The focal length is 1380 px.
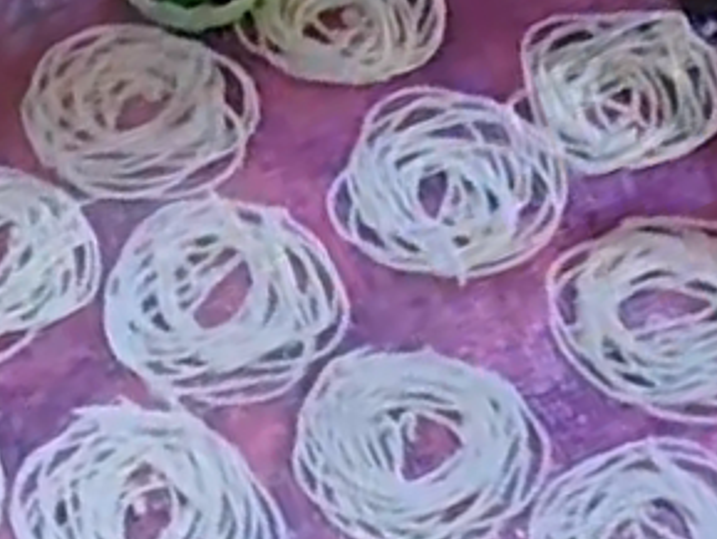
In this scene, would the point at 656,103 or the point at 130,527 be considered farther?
the point at 656,103

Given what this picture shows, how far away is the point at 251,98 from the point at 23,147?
0.08 meters

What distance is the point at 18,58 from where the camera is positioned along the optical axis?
470 mm

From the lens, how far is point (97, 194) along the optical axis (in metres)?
0.45

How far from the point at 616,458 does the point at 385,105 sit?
147mm

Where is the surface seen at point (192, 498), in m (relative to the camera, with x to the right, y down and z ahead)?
(-0.047, 0.065, 0.391)

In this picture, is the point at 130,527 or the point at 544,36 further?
the point at 544,36

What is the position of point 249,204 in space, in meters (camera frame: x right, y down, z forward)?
(-0.036, -0.021, 0.452)

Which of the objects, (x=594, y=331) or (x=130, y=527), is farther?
(x=594, y=331)

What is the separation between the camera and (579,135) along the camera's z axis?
473 mm

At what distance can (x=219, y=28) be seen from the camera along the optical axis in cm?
49.0

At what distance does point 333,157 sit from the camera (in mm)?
468

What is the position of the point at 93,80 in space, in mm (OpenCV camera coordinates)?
(-92, -65, 474)

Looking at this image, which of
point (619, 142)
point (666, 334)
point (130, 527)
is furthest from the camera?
point (619, 142)

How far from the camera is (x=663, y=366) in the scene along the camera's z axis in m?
0.42

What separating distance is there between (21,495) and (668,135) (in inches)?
9.58

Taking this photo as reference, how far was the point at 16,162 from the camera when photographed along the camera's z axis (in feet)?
1.50

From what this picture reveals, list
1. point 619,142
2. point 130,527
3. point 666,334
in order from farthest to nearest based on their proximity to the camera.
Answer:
point 619,142 → point 666,334 → point 130,527

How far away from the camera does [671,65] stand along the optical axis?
0.49m

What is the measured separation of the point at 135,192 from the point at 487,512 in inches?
6.17

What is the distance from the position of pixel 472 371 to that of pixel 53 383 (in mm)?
126

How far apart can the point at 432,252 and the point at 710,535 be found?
0.397 ft

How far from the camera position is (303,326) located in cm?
42.7
